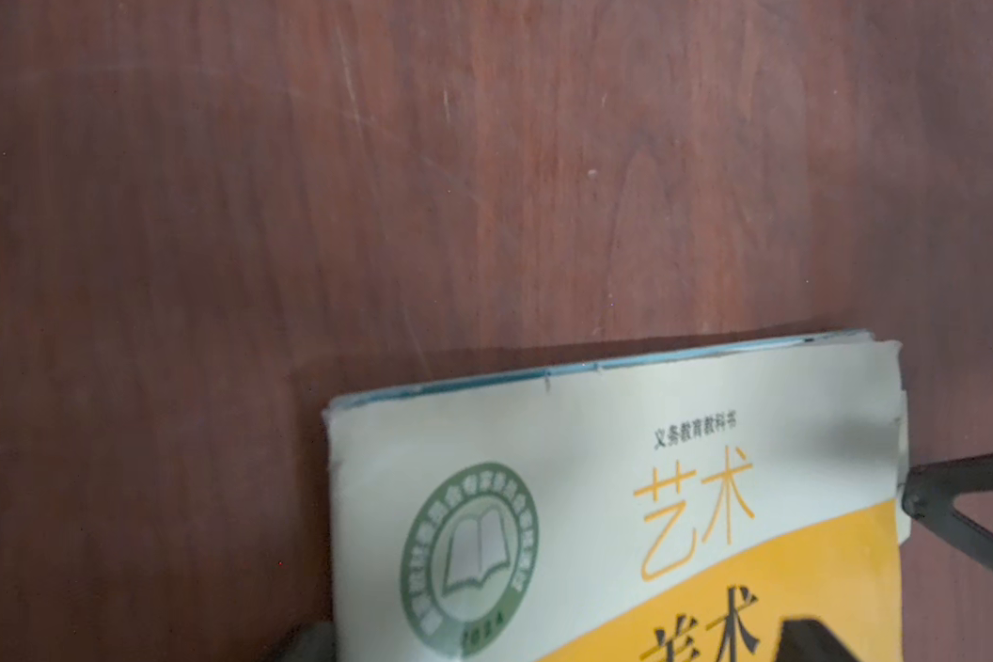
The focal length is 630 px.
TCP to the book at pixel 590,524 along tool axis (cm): 3.1
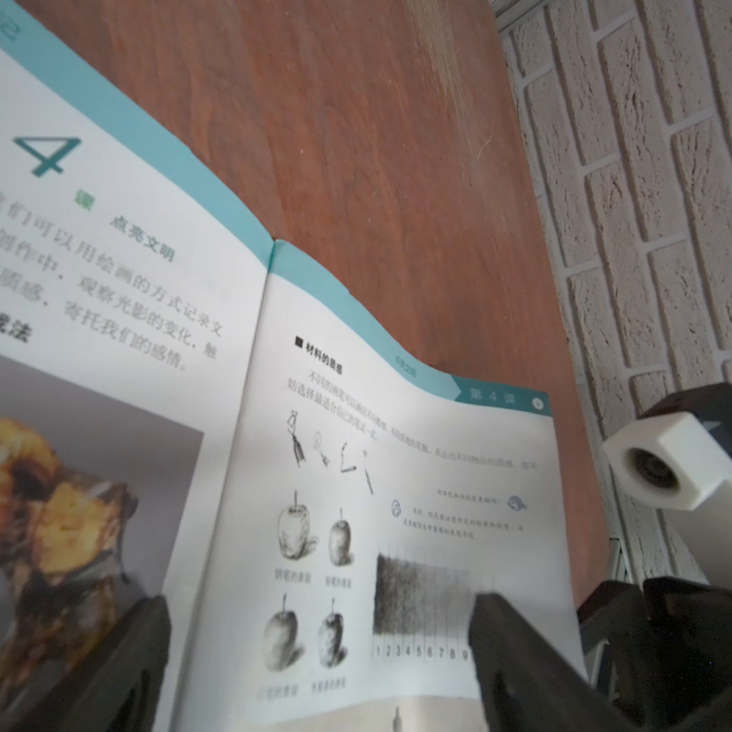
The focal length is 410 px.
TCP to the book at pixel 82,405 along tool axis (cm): 1.5
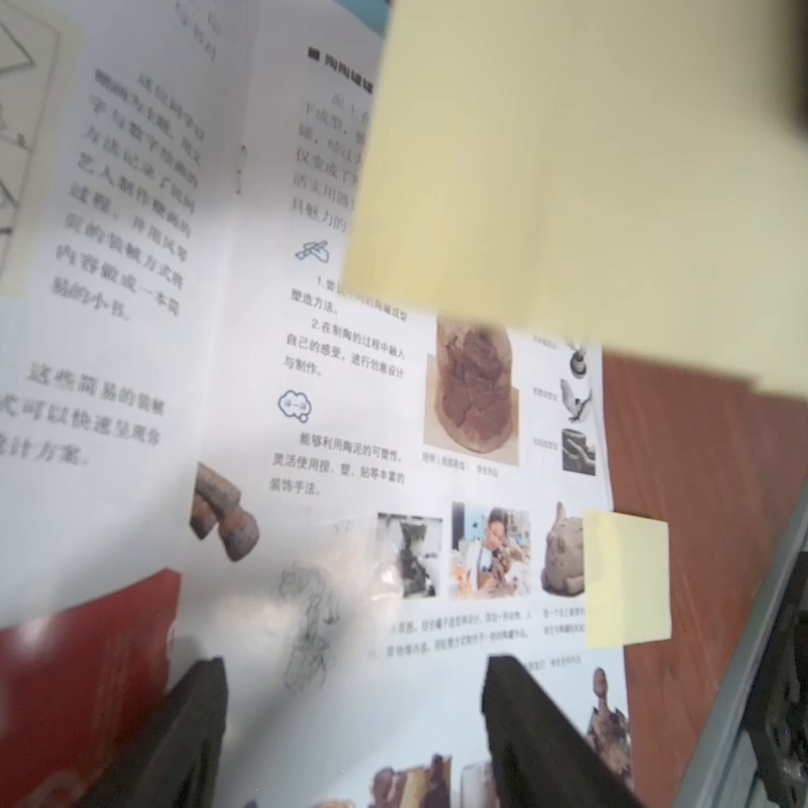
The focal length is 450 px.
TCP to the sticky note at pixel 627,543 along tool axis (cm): 9.4
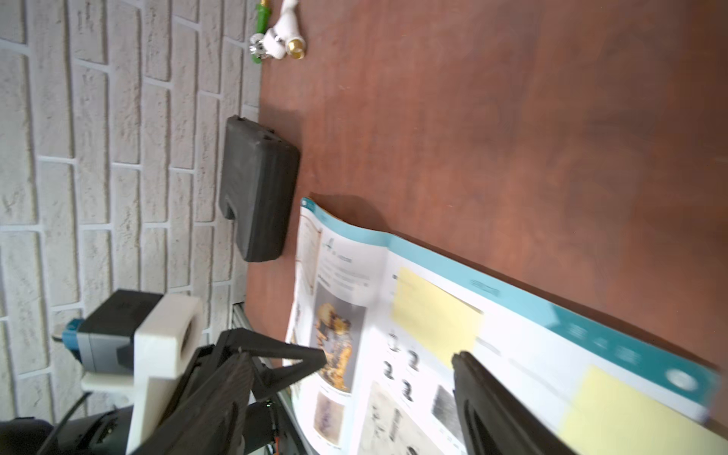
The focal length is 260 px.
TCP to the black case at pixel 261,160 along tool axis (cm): 30.4
